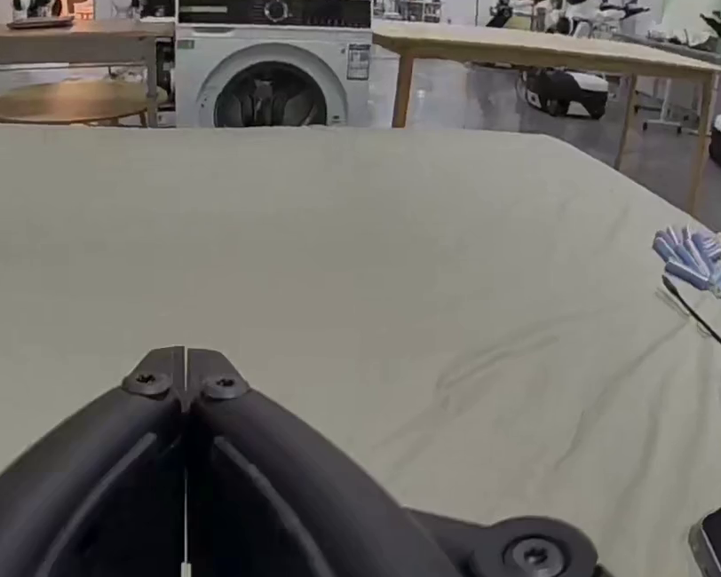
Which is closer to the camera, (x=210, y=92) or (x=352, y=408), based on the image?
(x=352, y=408)

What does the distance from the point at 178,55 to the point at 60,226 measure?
935mm

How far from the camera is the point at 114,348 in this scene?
0.380 m

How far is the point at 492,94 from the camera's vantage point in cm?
502.7

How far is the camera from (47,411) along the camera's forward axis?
1.007 feet

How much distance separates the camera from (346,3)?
4.203 ft

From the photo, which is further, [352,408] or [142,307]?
[142,307]

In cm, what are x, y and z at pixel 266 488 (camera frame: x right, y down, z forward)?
(-1.4, 3.6, 8.8)

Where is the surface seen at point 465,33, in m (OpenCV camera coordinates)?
(0.416, -0.843, 1.621)

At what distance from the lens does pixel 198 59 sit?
4.119 ft

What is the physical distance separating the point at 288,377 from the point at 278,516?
318 millimetres

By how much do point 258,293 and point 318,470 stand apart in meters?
0.409

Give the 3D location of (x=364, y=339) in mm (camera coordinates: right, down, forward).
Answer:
(5, 45, 454)

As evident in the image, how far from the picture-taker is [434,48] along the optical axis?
1.408m

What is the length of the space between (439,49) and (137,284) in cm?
126.9

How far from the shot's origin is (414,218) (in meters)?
0.688

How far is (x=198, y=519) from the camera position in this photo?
0.351 feet

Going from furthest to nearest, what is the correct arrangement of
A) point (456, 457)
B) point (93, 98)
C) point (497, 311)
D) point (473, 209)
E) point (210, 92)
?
point (93, 98) → point (210, 92) → point (473, 209) → point (497, 311) → point (456, 457)

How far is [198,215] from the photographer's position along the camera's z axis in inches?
24.06

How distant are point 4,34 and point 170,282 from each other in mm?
1288

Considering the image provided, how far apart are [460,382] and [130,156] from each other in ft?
2.149

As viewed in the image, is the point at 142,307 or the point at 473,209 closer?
the point at 142,307

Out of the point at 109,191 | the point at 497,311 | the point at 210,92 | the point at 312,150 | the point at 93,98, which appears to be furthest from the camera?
the point at 93,98
